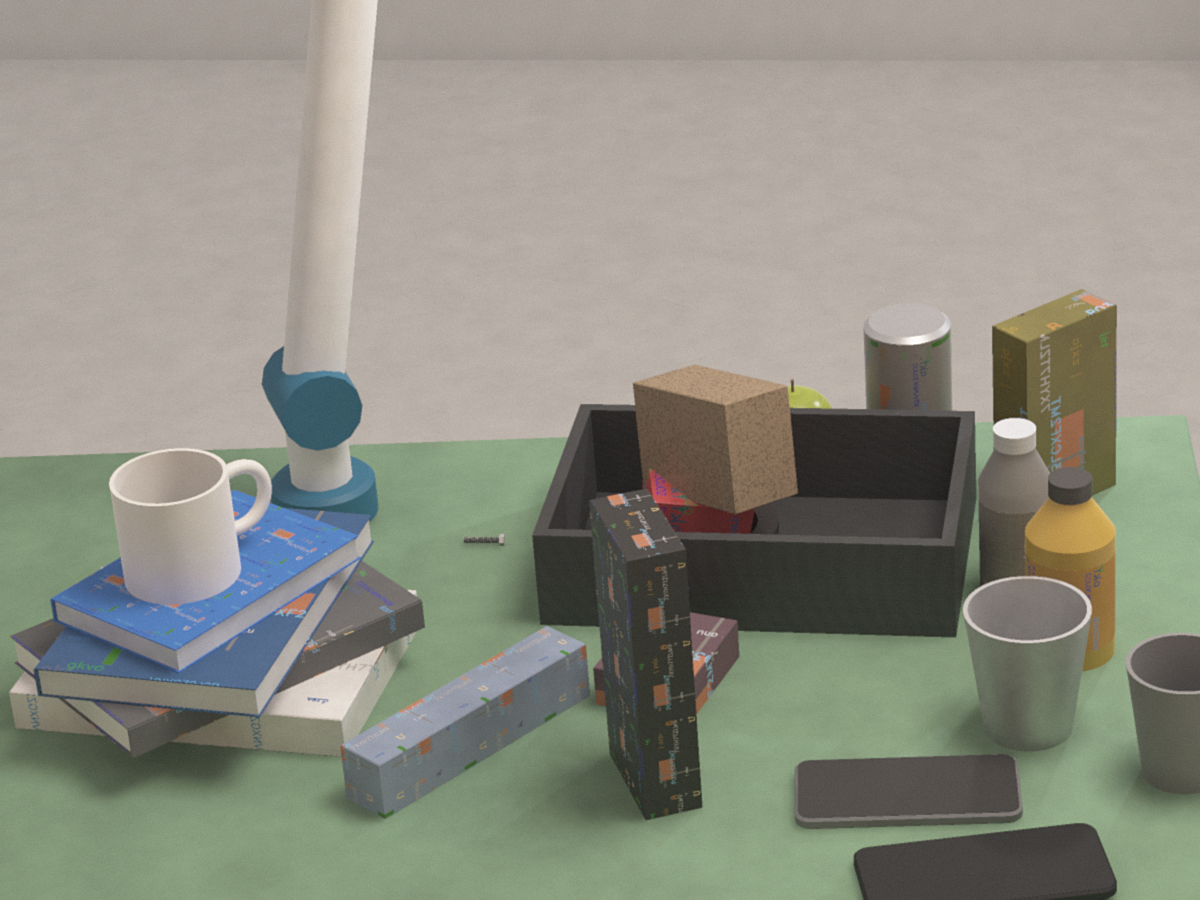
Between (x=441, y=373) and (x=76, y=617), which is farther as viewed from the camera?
(x=441, y=373)

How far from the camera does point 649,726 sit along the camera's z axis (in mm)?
2184

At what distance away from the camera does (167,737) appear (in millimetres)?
2281

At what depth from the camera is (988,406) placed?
460.8 centimetres

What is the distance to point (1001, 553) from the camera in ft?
7.86

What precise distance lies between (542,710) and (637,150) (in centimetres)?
320.8

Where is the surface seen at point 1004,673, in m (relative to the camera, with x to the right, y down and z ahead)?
(0.266, 0.147, 2.224)

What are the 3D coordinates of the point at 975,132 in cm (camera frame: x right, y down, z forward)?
(60.3, -51.0, 542.9)

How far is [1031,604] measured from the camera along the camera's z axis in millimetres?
2279

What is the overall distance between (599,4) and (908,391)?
3296 millimetres

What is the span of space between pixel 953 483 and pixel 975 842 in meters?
0.36

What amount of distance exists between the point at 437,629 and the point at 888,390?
1.295 feet

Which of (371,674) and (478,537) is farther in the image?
(478,537)

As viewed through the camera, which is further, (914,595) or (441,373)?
(441,373)

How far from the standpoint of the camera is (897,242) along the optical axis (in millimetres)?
5086

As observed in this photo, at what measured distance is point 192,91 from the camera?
228.88 inches

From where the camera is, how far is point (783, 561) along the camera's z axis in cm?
238.3
